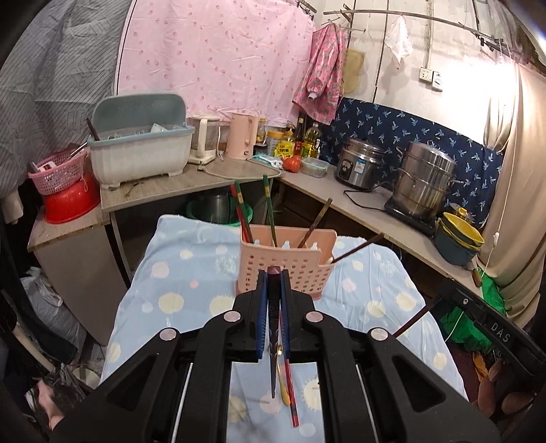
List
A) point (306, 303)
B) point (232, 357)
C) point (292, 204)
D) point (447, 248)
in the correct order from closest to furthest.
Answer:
1. point (232, 357)
2. point (306, 303)
3. point (447, 248)
4. point (292, 204)

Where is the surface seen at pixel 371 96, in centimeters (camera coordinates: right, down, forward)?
(68.2, -87.2, 115.9)

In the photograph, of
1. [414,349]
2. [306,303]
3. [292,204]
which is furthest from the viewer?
[292,204]

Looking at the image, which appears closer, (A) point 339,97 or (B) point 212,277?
(B) point 212,277

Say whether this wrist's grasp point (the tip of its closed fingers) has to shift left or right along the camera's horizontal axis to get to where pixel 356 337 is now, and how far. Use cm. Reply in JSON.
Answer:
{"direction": "right", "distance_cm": 3.0}

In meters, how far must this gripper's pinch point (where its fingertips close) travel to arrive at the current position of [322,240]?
0.31

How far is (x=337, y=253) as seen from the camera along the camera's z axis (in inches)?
22.46

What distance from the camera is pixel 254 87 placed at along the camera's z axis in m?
1.05

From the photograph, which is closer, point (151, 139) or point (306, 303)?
point (306, 303)

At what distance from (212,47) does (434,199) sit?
1257 mm

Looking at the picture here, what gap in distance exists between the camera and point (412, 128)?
3.143ft

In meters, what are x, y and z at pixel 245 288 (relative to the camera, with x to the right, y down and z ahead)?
(-0.054, 0.130, 0.390)

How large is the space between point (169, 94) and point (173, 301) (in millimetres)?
749

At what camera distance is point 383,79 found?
1.05 meters

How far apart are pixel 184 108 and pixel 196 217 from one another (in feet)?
1.76

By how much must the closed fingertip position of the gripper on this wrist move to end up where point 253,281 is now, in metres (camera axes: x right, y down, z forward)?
(-0.038, 0.077, 0.249)

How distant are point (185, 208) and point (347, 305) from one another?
0.89 m

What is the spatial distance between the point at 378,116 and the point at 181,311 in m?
1.40

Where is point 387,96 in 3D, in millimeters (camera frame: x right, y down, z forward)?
(773, -847, 1081)

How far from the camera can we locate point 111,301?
0.65 metres

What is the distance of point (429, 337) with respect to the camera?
0.34m

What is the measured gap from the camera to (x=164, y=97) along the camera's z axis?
25.56 inches

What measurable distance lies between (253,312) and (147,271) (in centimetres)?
42.8

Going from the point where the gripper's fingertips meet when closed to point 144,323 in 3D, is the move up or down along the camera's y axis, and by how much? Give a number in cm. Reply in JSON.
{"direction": "down", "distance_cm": 15.1}

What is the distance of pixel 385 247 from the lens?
62.0cm

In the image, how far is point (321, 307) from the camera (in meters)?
0.42

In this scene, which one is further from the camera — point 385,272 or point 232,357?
point 385,272
